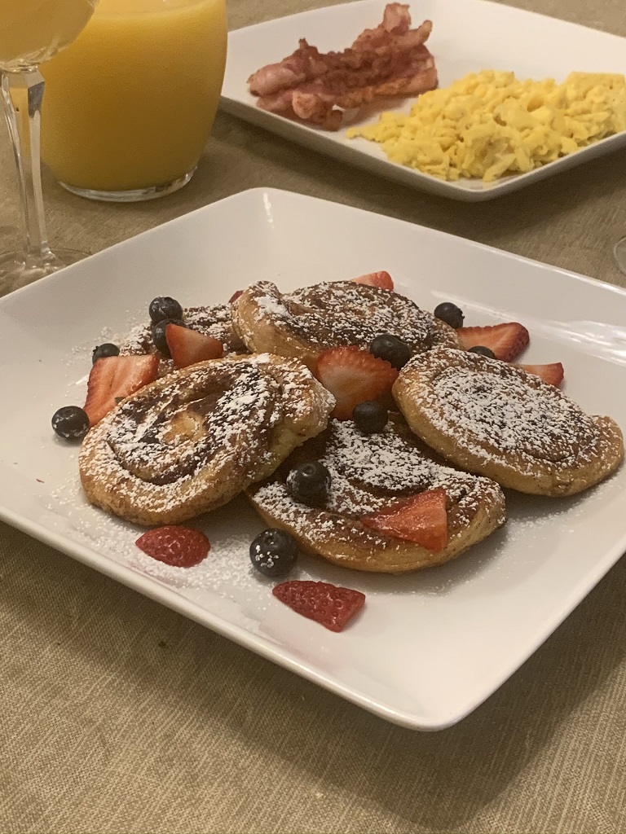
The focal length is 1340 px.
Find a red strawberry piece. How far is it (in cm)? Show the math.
Position in the image: (320, 601)
Endpoints: (272, 590), (359, 610)
Apparent span = √((359 − 272)² + (610 − 590)²) = 89 px
True span ≈ 2.8 cm
Depth = focal length × true span / apparent span = 1340 × 2.8 / 89 = 42.2 cm
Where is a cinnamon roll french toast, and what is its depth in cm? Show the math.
Position in the image: (380, 501)
Endpoints: (252, 486), (502, 516)
Apparent span = √((502 − 252)² + (516 − 486)²) = 252 px
True span ≈ 8.4 cm
Depth = focal length × true span / apparent span = 1340 × 8.4 / 252 = 44.7 cm
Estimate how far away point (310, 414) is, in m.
0.457
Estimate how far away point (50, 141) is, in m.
0.666
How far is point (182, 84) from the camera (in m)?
0.651
